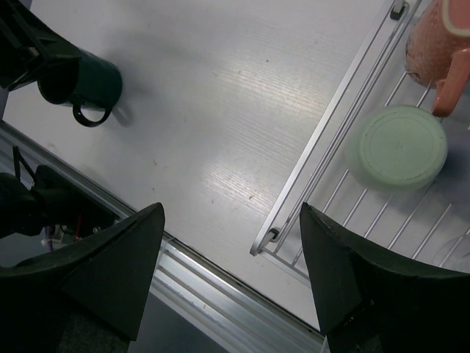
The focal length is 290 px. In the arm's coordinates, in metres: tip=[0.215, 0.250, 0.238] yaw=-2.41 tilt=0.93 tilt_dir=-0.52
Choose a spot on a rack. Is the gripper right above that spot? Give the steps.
Rack: at (412, 224)
Spot straight below the gripper: (293, 192)
Error right in the picture ≈ 0.111 m
Error up in the picture ≈ -0.039 m
Picture right, in the arm's axes = (cos(yaw), sin(yaw)) = (cos(-2.41), sin(-2.41)) = (-0.744, -0.668)
Picture up, in the arm's axes = (-sin(yaw), cos(yaw)) = (0.668, -0.744)
Move = error right · picture right + error up · picture up = 0.111 · (-0.744, -0.668) + (-0.039) · (0.668, -0.744) = (-0.109, -0.045) m
Goal = tip + move = (0.215, 0.250) + (-0.109, -0.045) = (0.106, 0.205) m
Distance to move = √((-0.109)² + (-0.045)²) = 0.118 m
Lined up (within 0.02 m)? 0.118 ≥ 0.02, so no
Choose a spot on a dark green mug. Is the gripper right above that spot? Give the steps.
Dark green mug: at (87, 82)
Spot straight below the gripper: (293, 192)
Error right in the picture ≈ -0.298 m
Error up in the picture ≈ 0.147 m
Picture right, in the arm's axes = (cos(yaw), sin(yaw)) = (cos(-2.41), sin(-2.41)) = (-0.744, -0.668)
Picture up, in the arm's axes = (-sin(yaw), cos(yaw)) = (0.668, -0.744)
Move = error right · picture right + error up · picture up = -0.298 · (-0.744, -0.668) + 0.147 · (0.668, -0.744) = (0.320, 0.090) m
Goal = tip + move = (0.215, 0.250) + (0.320, 0.090) = (0.535, 0.340) m
Distance to move = √(0.320² + 0.090²) = 0.332 m
Lined up (within 0.02 m)? 0.332 ≥ 0.02, so no
